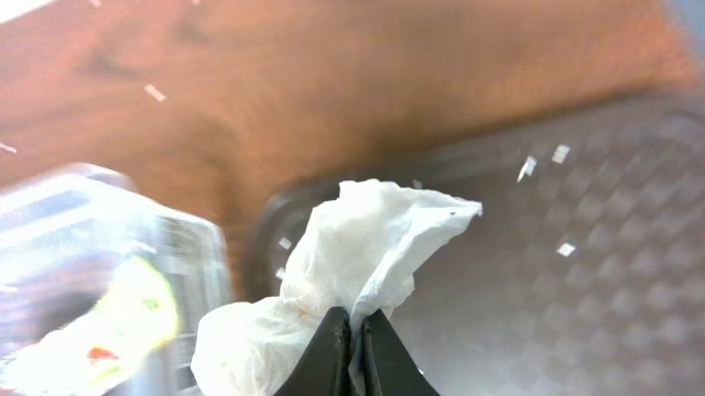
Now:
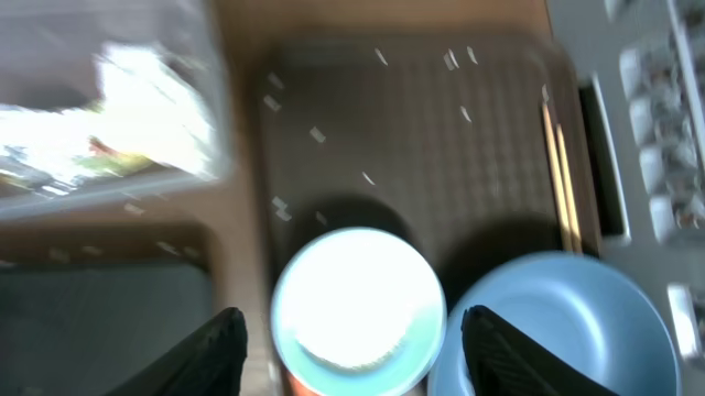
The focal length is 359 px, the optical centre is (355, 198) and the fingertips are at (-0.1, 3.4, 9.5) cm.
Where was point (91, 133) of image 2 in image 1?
[94, 344]
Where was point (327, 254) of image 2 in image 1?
out of view
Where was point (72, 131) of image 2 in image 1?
[73, 347]
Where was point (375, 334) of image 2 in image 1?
out of view
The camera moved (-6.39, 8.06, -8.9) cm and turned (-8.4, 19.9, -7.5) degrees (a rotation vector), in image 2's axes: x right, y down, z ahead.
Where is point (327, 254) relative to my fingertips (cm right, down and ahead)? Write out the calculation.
Same point in image 1: out of view, so can't triangulate
Depth ≈ 25.3 cm
Right of the camera = (x - centre x) × depth / focal length = (327 - 355) × 25.3 / 359 = -2.0 cm
Down from the camera = (y - centre y) × depth / focal length = (254 - 198) × 25.3 / 359 = 3.9 cm
Offset = (right, down, depth) - fingertips = (-2.0, 3.9, 25.3) - (-0.1, 3.4, 9.5) = (-1.9, 0.5, 15.8) cm
Would closing now pinch that exact spot? no
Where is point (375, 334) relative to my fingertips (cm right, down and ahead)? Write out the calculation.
Same point in image 1: out of view, so can't triangulate
Depth ≈ 27.9 cm
Right of the camera = (x - centre x) × depth / focal length = (375 - 355) × 27.9 / 359 = 1.6 cm
Down from the camera = (y - centre y) × depth / focal length = (334 - 198) × 27.9 / 359 = 10.6 cm
Offset = (right, down, depth) - fingertips = (1.6, 10.6, 27.9) - (-0.1, 3.4, 9.5) = (1.7, 7.2, 18.4) cm
Would closing now pinch that exact spot? no
